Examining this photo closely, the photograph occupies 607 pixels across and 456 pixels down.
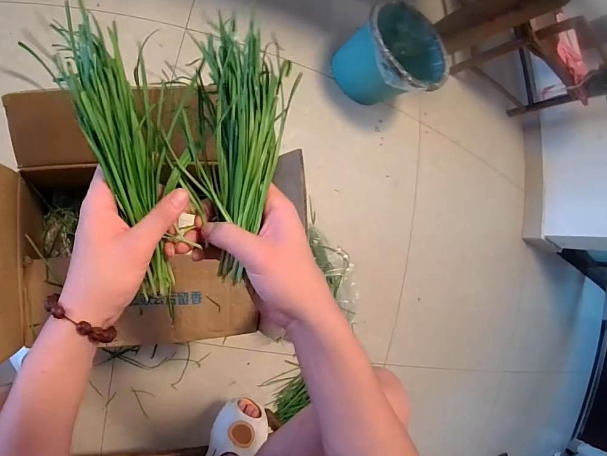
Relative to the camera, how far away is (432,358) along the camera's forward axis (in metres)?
1.205

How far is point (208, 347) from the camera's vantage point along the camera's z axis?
2.839ft

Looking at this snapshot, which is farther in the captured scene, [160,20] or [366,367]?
[160,20]

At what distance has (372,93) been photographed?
1.116 m

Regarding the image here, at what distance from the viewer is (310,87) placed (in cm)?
104.4

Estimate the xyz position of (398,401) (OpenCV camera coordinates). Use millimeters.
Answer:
(118, 188, 392)

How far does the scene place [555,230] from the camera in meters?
1.415

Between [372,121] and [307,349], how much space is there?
0.956 meters

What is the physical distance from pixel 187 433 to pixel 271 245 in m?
0.785

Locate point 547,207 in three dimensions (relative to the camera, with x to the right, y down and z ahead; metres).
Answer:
(1.111, -0.126, 1.444)

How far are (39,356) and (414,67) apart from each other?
1.157 metres

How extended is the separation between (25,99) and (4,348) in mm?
322

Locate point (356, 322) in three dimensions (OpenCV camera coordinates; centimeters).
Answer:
(15.9, 26.6, 107.3)

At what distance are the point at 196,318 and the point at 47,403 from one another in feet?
1.112

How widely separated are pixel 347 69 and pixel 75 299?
3.425ft

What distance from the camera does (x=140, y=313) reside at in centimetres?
51.5

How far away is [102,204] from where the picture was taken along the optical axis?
260mm

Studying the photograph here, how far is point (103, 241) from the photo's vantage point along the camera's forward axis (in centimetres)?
25.2

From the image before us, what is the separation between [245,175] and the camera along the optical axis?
0.303 meters
